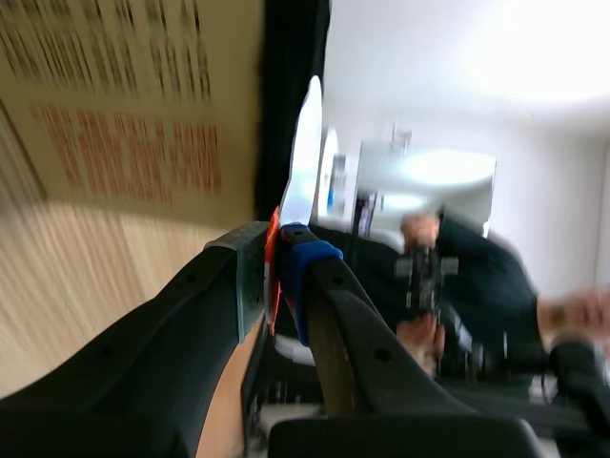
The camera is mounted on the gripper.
Prompt: What depth would a depth sensor at the camera report for the cloth located at (291, 86) (centimetres)?
Response: Roughly 11.2 cm from the viewpoint.

Prompt: How far off is pixel (457, 23) from whoever took this picture (centimetres)?
Response: Looks like 148.1 cm.

Prompt: Pixel (567, 31) is how far from the camera (centimetres)?
Response: Roughly 141.7 cm.

Prompt: Pixel (568, 104) and pixel (330, 290): which is further from the camera?
Response: Pixel (568, 104) sits farther back.

Prompt: Check if pixel (64, 114) is closer to camera than pixel (590, 161). Write 1 for yes and 0 for no.
Response: 1

Prompt: Determine whether pixel (226, 275) is positioned at a distance of less than 4 cm from the camera. Write 1 for yes and 0 for no.
Response: 0

